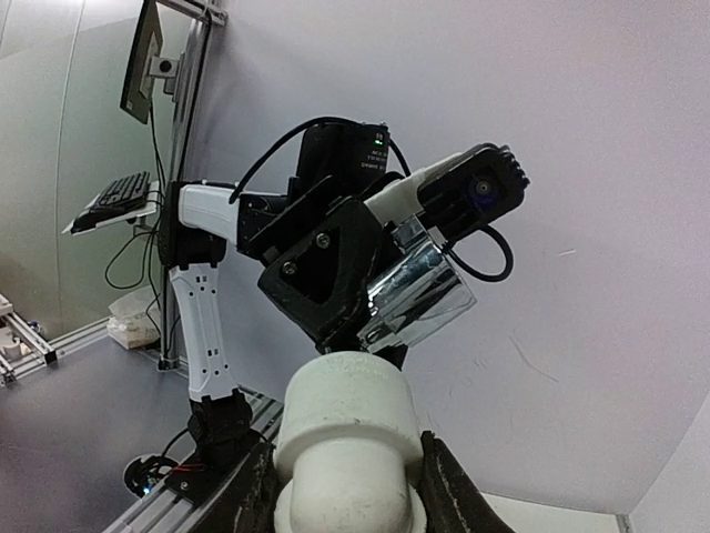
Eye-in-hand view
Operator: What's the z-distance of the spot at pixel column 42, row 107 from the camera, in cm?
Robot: It's roughly 132.4 centimetres from the lens.
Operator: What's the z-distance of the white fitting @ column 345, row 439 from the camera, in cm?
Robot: It's roughly 7.6 centimetres from the lens.
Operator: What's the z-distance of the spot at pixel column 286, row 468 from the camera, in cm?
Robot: It's roughly 7.9 centimetres from the lens.
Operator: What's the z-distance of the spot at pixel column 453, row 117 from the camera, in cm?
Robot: It's roughly 51.2 centimetres from the lens.
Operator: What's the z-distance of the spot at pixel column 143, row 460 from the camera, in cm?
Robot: It's roughly 51.0 centimetres from the lens.
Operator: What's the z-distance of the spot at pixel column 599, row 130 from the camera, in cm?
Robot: It's roughly 44.3 centimetres from the lens.
